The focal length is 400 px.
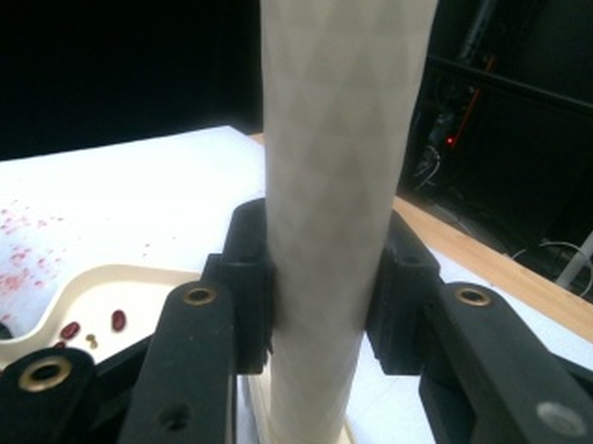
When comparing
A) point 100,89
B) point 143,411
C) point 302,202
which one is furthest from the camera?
point 100,89

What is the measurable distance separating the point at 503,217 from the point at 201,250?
1.673m

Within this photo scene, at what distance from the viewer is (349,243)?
75 mm

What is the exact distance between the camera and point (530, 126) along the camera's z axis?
61.57 inches

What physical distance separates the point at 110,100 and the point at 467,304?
1045mm

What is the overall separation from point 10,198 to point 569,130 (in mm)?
1657

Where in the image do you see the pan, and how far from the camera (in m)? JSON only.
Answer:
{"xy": [117, 282], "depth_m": 0.285}

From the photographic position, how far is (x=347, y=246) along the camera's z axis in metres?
0.075

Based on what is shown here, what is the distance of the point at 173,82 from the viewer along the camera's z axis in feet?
3.456

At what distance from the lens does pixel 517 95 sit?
3.032 ft

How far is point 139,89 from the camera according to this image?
0.993 m

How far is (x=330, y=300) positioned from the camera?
0.082 meters

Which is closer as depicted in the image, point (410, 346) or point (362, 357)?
point (410, 346)

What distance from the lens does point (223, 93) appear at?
118.9cm

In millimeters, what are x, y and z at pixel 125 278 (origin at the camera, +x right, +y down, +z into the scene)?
(-125, 41, 287)

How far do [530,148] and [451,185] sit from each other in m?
0.414

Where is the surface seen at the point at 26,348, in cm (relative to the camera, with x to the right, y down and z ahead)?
(-15.3, 7.2, 21.9)

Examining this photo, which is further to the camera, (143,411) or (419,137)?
(419,137)
